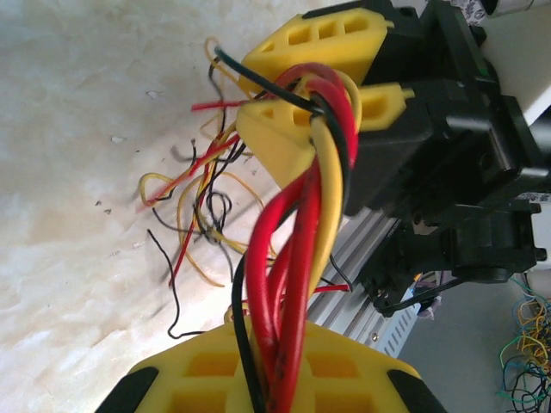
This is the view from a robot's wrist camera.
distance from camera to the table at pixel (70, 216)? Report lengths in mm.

About 227 millimetres from the camera.

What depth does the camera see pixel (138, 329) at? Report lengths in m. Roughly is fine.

Depth: 0.24 metres.

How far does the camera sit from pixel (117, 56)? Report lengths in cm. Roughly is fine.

Close to 26 centimetres.

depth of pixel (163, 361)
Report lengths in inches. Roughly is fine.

Looks like 3 inches.

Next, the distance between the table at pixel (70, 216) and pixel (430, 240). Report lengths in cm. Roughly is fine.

About 37 centimetres.

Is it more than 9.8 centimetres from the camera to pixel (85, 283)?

Yes.

